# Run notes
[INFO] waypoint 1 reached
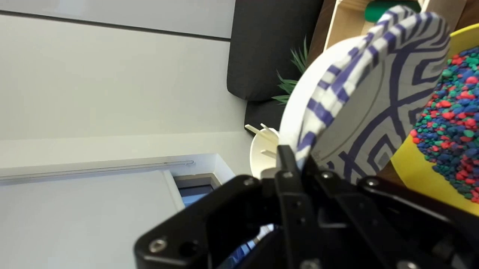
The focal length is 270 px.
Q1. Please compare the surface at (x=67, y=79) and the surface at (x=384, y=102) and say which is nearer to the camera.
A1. the surface at (x=384, y=102)

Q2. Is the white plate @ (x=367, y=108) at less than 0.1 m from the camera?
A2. no

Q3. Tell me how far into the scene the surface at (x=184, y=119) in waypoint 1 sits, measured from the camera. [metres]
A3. 1.57 m

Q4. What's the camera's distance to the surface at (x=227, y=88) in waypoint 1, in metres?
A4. 1.58 m

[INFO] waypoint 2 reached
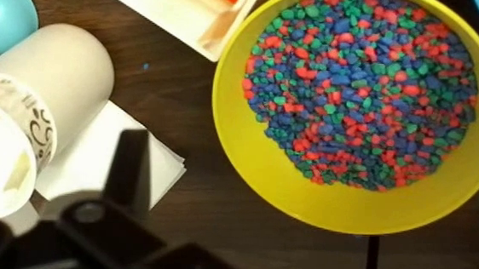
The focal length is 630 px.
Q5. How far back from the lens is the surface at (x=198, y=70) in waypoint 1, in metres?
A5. 1.49 m

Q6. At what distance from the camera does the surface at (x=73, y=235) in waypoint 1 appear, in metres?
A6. 0.93 m

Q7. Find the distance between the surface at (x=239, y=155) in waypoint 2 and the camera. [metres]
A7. 0.43 m

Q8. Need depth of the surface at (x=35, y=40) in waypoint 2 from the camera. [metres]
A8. 0.44 m

